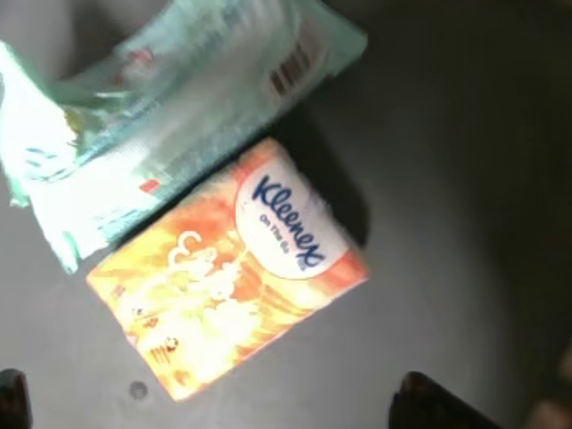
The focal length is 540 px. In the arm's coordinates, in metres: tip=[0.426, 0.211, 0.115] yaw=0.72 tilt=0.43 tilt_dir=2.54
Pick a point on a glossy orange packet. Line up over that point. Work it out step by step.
Glossy orange packet: at (244, 259)
Where the gripper would land: (228, 318)
Error right in the picture ≈ 0.005 m
Error up in the picture ≈ 0.017 m
Picture right, in the arm's axes = (cos(yaw), sin(yaw)) = (cos(0.72), sin(0.72)) = (0.752, 0.659)
Picture up, in the arm's axes = (-sin(yaw), cos(yaw)) = (-0.659, 0.752)
Move = error right · picture right + error up · picture up = 0.005 · (0.752, 0.659) + 0.017 · (-0.659, 0.752) = (-0.007, 0.016) m
New position = tip + move = (0.426, 0.211) + (-0.007, 0.016) = (0.419, 0.227) m
Distance to move = √((-0.007)² + 0.016²) = 0.017 m
Lined up already (within 0.02 m)? 0.017 < 0.02, so yes
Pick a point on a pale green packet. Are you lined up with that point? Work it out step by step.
Pale green packet: at (109, 137)
Where the gripper would land: (228, 318)
Error right in the picture ≈ -0.033 m
Error up in the picture ≈ 0.052 m
Picture right, in the arm's axes = (cos(yaw), sin(yaw)) = (cos(0.72), sin(0.72)) = (0.752, 0.659)
Picture up, in the arm's axes = (-sin(yaw), cos(yaw)) = (-0.659, 0.752)
Move = error right · picture right + error up · picture up = -0.033 · (0.752, 0.659) + 0.052 · (-0.659, 0.752) = (-0.059, 0.017) m
New position = tip + move = (0.426, 0.211) + (-0.059, 0.017) = (0.367, 0.228) m
Distance to move = √((-0.059)² + 0.017²) = 0.061 m
Lined up (within 0.02 m)? 0.061 ≥ 0.02, so no
